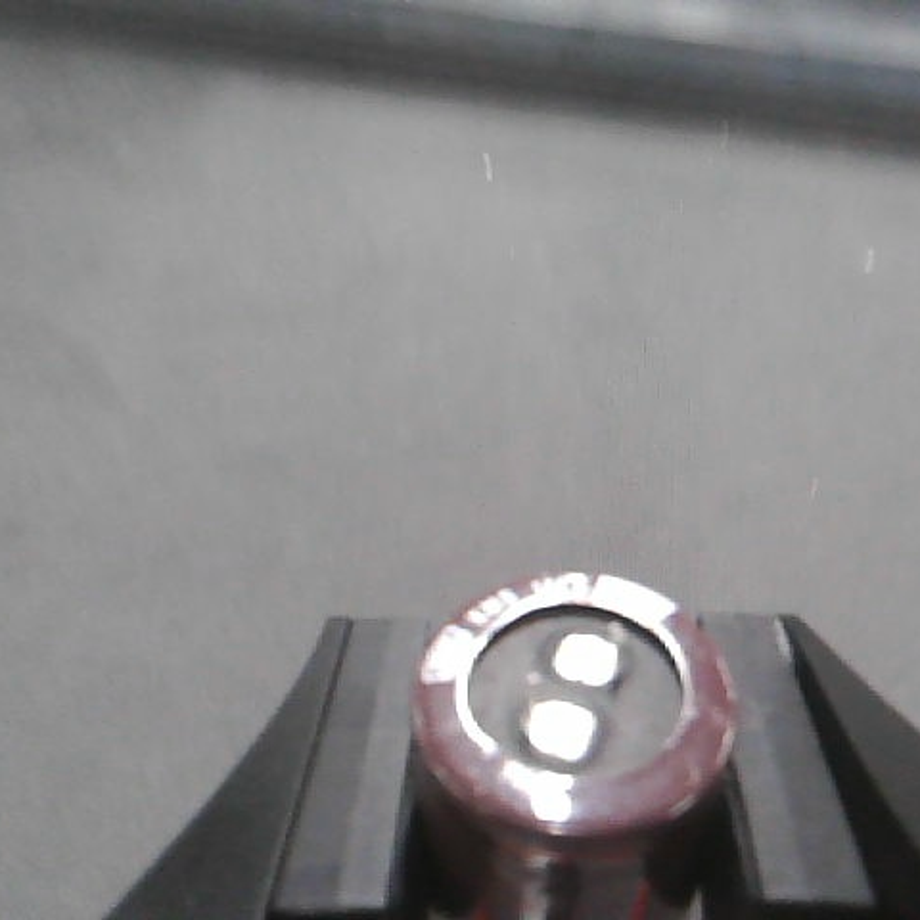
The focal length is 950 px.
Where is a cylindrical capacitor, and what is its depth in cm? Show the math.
Pixel: (575, 700)
Edges: (418, 746), (731, 746)
Apparent size = 731 - 418 = 313 px
True size ≈ 2.7 cm
Depth = focal length * true size / apparent size = 950 * 2.7 / 313 = 8.2 cm
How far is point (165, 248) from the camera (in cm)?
66.9
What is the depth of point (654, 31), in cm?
83.2
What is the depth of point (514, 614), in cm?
9.4
